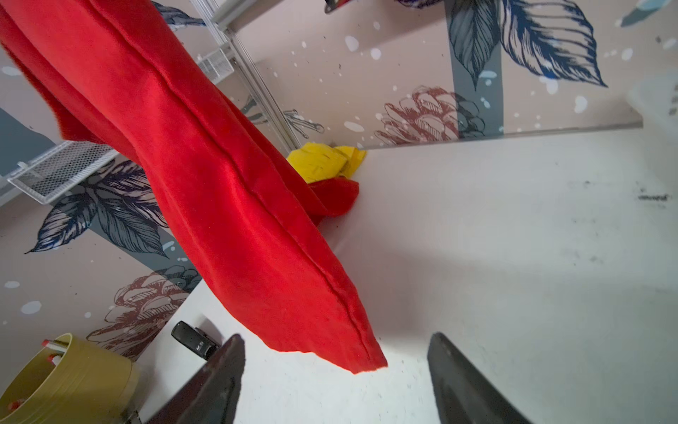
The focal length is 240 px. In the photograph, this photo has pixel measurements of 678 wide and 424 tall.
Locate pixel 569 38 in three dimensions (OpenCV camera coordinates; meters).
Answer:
(0.369, -0.254, 0.378)

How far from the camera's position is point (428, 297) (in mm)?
340

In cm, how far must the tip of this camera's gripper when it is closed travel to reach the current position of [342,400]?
27.6

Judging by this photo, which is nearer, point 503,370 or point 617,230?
point 503,370

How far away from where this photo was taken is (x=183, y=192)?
17.3 centimetres

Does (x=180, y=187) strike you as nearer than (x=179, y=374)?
Yes

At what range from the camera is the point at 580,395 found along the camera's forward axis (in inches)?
8.76

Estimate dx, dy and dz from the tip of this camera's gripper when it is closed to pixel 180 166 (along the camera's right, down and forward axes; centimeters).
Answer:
(-10.8, -7.8, 7.0)

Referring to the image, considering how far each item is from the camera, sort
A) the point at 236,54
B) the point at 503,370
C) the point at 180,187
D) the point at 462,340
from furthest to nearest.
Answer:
the point at 236,54, the point at 462,340, the point at 503,370, the point at 180,187

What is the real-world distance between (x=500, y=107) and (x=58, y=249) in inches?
36.45

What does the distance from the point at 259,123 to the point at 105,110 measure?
0.668 m

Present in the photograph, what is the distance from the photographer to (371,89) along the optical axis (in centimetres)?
60.1

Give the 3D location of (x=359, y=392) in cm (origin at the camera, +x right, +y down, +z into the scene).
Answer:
(2.7, 21.8, 30.1)

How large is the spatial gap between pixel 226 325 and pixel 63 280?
13.44 inches

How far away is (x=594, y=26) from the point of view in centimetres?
35.8

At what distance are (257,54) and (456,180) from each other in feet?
2.062

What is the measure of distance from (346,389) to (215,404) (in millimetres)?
292

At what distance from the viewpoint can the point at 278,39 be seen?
0.621 m

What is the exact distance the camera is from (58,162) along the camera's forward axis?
0.429m

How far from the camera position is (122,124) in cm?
15.8

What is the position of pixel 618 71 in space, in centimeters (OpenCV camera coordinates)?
(44.3, -20.3, 37.5)

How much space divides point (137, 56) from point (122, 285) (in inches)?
24.15

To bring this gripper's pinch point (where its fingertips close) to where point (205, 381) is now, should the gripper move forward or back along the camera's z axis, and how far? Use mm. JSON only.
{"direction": "back", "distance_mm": 26}

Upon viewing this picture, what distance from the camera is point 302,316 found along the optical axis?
0.223 meters

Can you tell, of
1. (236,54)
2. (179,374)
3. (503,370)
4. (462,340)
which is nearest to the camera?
(503,370)

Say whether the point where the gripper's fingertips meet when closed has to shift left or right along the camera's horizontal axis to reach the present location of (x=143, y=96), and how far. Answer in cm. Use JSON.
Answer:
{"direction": "left", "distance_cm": 11.9}

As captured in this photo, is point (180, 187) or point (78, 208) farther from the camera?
point (78, 208)
